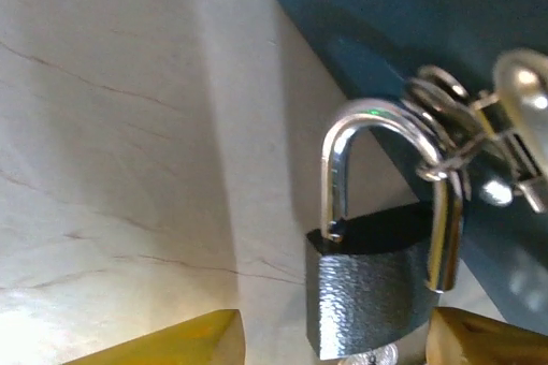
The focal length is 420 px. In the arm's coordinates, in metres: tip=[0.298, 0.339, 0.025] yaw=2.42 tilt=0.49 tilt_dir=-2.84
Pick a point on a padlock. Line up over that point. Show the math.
Padlock: at (379, 267)
Spot straight below the gripper: (334, 332)
Error right in the picture ~ 0.006 m
Error up in the picture ~ 0.017 m
Picture right, in the arm's axes = (cos(yaw), sin(yaw)) = (cos(2.42), sin(2.42)) = (-0.751, 0.661)
Picture up, in the arm's axes = (-sin(yaw), cos(yaw)) = (-0.661, -0.751)
Move = error right * picture right + error up * picture up = 0.006 * (-0.751, 0.661) + 0.017 * (-0.661, -0.751) = (-0.016, -0.009) m
New position = tip + move = (0.298, 0.339) + (-0.016, -0.009) = (0.282, 0.330) m
Length of the move = sqrt((-0.016)**2 + (-0.009)**2) = 0.018 m
Lined up before moving (within 0.02 m)? 0.018 < 0.02, so yes
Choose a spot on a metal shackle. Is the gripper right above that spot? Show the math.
Metal shackle: at (365, 113)
Spot straight below the gripper: (334, 332)
Error right in the picture ~ 0.000 m
Error up in the picture ~ 0.045 m
Picture right, in the arm's axes = (cos(yaw), sin(yaw)) = (cos(2.42), sin(2.42)) = (-0.751, 0.661)
Picture up, in the arm's axes = (-sin(yaw), cos(yaw)) = (-0.661, -0.751)
Move = error right * picture right + error up * picture up = 0.000 * (-0.751, 0.661) + 0.045 * (-0.661, -0.751) = (-0.030, -0.034) m
New position = tip + move = (0.298, 0.339) + (-0.030, -0.034) = (0.268, 0.305) m
Length of the move = sqrt((-0.030)**2 + (-0.034)**2) = 0.045 m
Lined up (within 0.02 m)? 0.045 >= 0.02, so no
